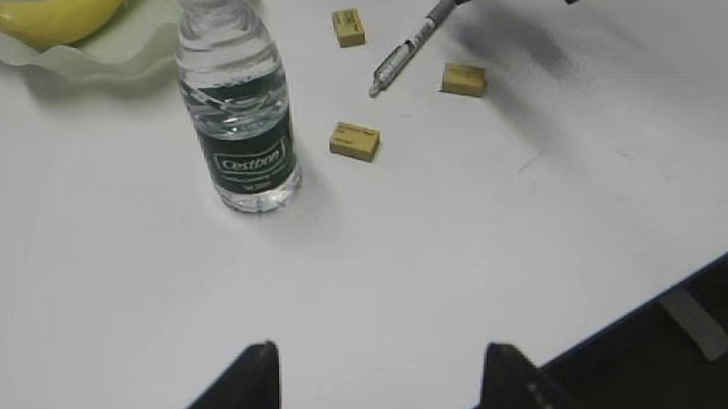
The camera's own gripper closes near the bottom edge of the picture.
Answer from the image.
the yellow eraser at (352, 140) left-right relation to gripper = left
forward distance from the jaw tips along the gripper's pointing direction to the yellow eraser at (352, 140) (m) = 0.328
